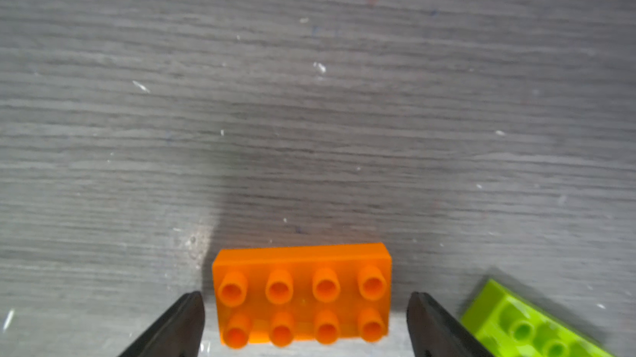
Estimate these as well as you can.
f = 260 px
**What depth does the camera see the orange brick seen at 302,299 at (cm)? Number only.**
8.9

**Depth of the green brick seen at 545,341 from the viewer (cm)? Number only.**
9.3

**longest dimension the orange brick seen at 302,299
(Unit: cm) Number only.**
5.9

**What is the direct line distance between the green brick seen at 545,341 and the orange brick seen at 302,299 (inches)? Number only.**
3.5

